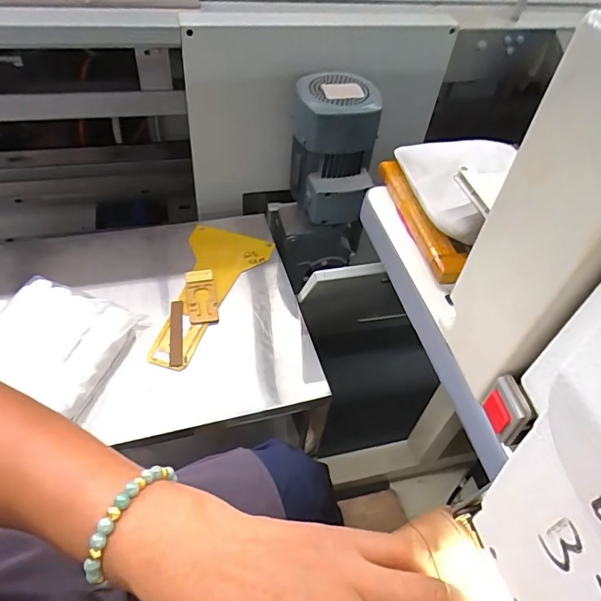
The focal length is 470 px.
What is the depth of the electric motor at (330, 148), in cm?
88.1
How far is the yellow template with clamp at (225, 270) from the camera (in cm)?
85.6
